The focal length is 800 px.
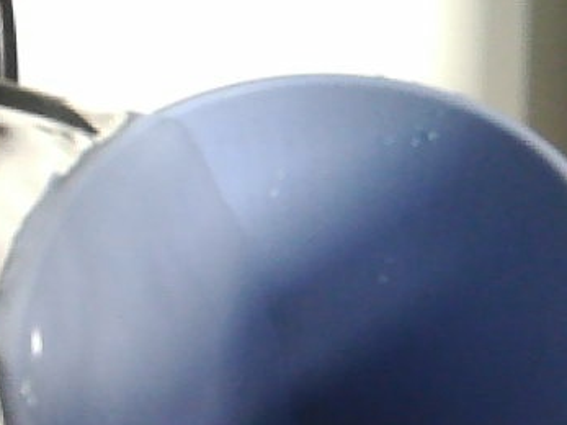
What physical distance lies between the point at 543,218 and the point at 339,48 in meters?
0.305

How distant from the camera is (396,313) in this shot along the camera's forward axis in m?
0.140

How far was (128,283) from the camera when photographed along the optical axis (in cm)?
11.8

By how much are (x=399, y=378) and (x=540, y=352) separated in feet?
0.140

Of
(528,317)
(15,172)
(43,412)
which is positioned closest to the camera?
(43,412)

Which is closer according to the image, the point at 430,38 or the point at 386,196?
the point at 386,196

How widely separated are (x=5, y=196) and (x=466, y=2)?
0.312 metres

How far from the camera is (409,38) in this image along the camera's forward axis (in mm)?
394

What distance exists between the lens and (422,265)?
0.131 meters

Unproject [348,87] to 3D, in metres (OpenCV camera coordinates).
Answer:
(0.010, -0.018, 0.118)

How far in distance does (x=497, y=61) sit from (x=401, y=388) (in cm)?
26.7

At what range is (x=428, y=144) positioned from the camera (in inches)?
4.66

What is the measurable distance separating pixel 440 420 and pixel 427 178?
47 mm

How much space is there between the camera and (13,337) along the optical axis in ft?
0.305

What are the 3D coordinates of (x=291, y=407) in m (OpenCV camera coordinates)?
(0.002, 0.040, 0.161)

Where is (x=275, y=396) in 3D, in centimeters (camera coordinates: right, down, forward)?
(-0.2, 3.6, 15.6)

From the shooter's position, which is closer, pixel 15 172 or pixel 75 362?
pixel 75 362

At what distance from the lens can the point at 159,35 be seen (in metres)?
0.424

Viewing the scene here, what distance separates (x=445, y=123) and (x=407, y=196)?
1.5 cm

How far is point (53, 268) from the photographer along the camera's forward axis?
0.104 meters

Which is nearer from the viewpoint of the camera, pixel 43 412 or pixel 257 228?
pixel 43 412

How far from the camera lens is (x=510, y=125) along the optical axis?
0.109 metres

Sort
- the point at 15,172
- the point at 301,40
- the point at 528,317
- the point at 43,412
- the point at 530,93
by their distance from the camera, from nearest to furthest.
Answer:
the point at 43,412 → the point at 528,317 → the point at 15,172 → the point at 530,93 → the point at 301,40
